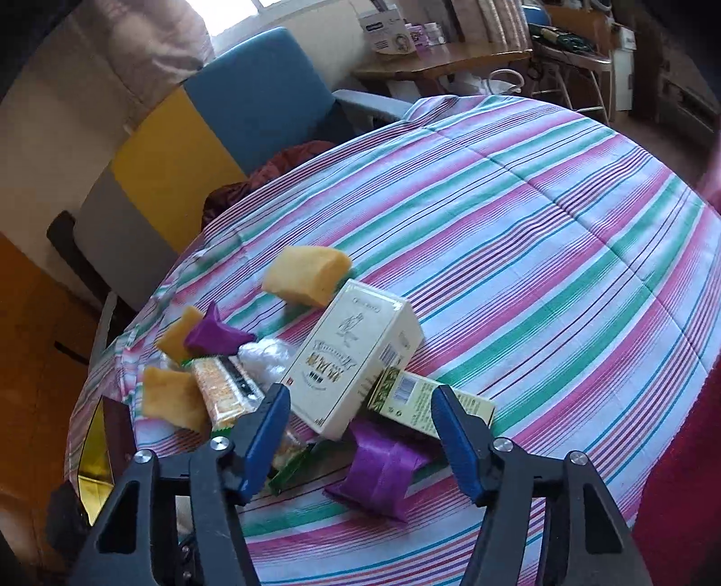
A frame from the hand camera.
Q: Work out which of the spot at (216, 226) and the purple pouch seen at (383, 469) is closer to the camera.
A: the purple pouch seen at (383, 469)
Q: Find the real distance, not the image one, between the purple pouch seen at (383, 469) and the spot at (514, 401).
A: 9.4 cm
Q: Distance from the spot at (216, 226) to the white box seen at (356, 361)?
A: 38.0 cm
